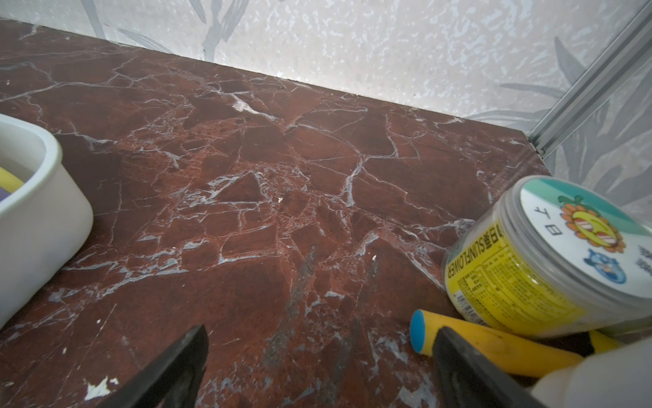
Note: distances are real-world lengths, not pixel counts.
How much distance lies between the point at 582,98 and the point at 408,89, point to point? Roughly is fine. From the point at 582,98 to the point at 408,89 it is 253mm.
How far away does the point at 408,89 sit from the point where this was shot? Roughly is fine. Seen from the camera, the point at 408,89 lies at a depth of 403mm.
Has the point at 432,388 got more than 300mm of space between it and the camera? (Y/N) N.
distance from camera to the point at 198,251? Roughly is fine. The camera is separated from the point at 198,251 by 186mm.
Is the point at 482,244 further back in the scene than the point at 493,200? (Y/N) N.
